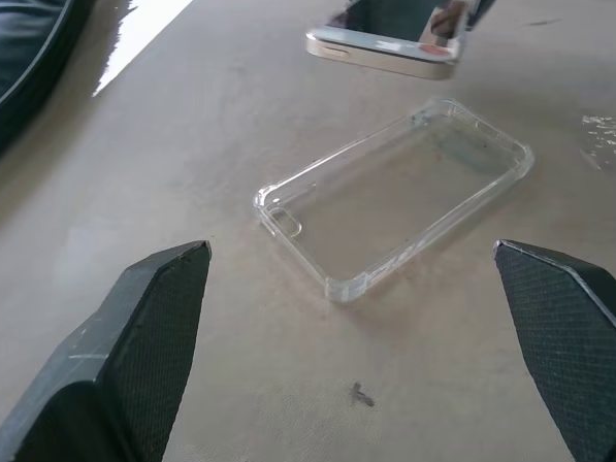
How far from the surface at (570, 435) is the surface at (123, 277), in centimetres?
About 8.6cm

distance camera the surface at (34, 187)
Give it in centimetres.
About 20.2cm

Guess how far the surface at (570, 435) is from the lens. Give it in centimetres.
About 7.2cm

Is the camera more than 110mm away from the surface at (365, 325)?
Yes

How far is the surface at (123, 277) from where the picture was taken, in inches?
About 3.0in

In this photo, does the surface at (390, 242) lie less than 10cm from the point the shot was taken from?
No

